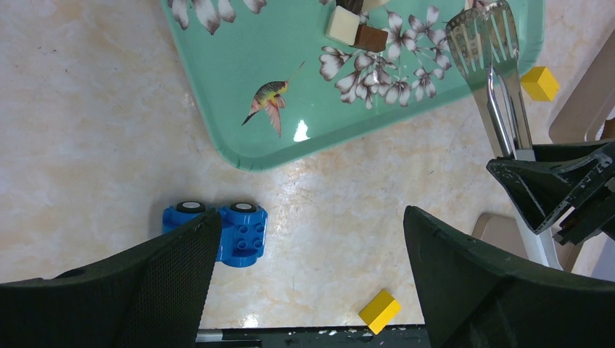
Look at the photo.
Input: From the wrist camera's view, which side of the brown chocolate cube located at [370, 41] faces toward the gripper: right or left? Format: JSON
Output: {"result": "left"}
Input: If pixels are streamed from the bottom row upward, does the yellow block located at [383, 308] arrive after the brown chocolate cube located at [370, 41]? Format: JSON
Output: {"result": "no"}
